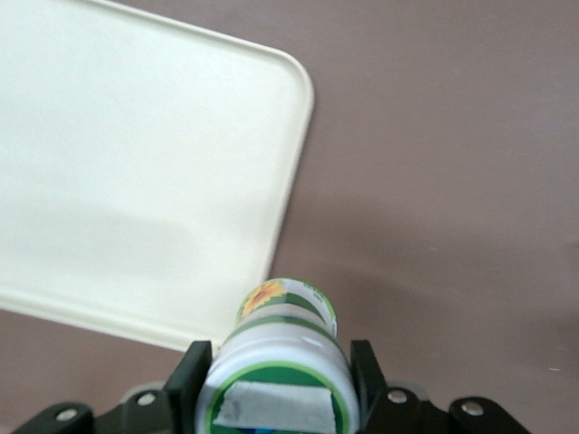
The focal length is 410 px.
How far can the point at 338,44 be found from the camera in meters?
0.312

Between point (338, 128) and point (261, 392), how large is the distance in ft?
0.799

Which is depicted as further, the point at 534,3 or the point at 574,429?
the point at 574,429

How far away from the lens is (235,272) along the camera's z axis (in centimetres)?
35.7

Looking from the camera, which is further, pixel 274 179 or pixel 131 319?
pixel 131 319

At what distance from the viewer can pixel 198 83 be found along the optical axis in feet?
1.053

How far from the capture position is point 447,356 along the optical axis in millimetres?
373

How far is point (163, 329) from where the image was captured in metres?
0.373

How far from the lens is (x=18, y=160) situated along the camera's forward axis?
34.0 cm

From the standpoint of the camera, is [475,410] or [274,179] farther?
[274,179]

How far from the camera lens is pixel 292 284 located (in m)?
0.197

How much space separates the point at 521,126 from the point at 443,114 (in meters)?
0.067

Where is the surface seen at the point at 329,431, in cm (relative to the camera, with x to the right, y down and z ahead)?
(1.3, 6.7, 12.5)

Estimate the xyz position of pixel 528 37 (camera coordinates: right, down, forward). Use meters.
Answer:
(0.187, -0.141, 0.305)

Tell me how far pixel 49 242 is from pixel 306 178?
0.229 m

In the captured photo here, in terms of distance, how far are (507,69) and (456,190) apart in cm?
10.3

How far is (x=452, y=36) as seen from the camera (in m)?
0.307

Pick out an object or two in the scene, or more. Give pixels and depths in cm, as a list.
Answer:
- green gum [279, 384]: 12.4 cm
- cream-beige tray [114, 173]: 34.0 cm
